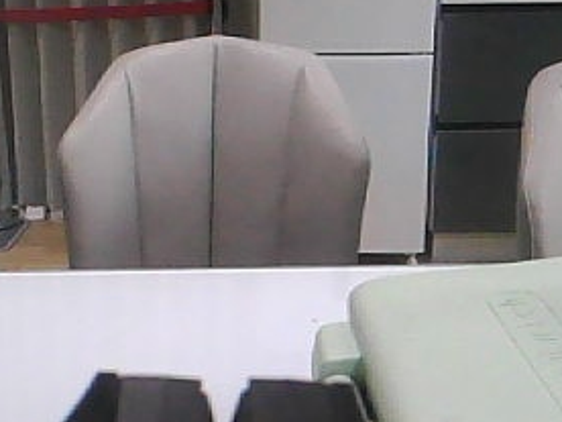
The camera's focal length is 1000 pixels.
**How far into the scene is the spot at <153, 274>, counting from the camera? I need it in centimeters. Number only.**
96.0

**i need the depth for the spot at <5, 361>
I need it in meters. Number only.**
0.741

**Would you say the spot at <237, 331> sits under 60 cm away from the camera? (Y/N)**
N

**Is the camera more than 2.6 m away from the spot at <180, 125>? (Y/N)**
N

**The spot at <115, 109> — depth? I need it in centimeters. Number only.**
160.3

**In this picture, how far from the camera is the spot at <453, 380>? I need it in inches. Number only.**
17.8

